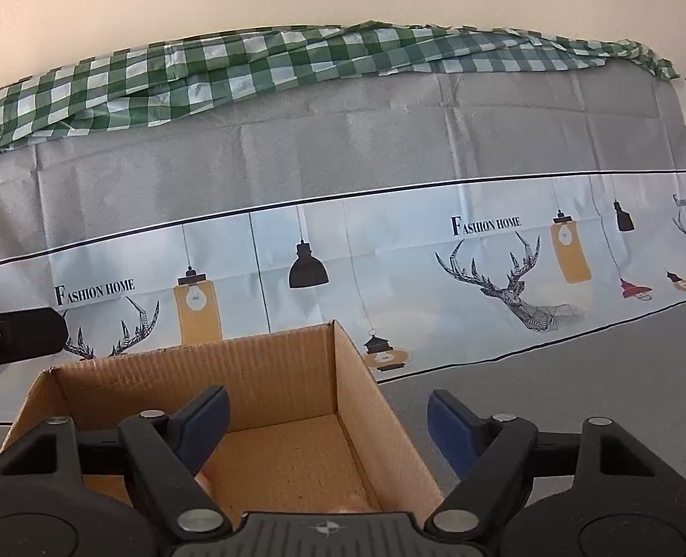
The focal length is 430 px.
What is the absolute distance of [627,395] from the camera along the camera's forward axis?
415 mm

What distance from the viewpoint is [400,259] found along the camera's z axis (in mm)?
658

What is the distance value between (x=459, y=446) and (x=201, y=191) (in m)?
0.57

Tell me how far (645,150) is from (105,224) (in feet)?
3.46

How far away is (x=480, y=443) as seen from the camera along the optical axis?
0.300 feet

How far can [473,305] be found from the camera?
0.63 m

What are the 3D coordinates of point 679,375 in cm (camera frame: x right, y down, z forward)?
(43.8, 12.0, 42.7)

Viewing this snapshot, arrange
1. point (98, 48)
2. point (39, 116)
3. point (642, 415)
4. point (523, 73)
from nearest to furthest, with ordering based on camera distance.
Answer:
point (642, 415), point (39, 116), point (98, 48), point (523, 73)

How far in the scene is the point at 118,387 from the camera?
34.3 cm

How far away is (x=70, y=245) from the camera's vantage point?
1.810 feet

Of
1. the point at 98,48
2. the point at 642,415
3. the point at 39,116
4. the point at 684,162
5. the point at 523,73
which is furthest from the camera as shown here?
the point at 684,162

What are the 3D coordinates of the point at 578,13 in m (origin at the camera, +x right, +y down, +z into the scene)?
(0.550, -0.620, 0.758)

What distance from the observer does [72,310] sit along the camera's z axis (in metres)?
0.56

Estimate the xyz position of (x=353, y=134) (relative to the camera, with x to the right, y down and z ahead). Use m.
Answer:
(0.016, -0.217, 0.630)

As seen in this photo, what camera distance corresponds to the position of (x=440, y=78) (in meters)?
0.65

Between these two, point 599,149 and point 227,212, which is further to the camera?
point 599,149

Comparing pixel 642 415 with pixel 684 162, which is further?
pixel 684 162

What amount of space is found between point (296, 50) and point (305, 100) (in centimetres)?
8.2

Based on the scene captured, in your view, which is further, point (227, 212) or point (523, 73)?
point (523, 73)

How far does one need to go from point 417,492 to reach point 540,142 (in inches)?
26.36

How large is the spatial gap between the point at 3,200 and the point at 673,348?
1014 mm

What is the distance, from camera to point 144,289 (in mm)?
590

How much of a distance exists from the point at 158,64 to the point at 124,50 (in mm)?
119
